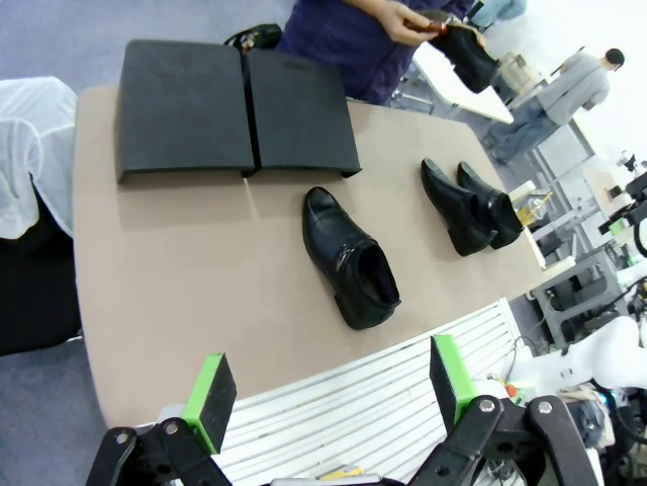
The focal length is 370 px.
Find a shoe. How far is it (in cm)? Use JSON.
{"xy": [349, 257], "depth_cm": 57.1}
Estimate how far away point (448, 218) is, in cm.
85.4
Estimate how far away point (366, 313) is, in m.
0.567
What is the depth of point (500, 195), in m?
0.898
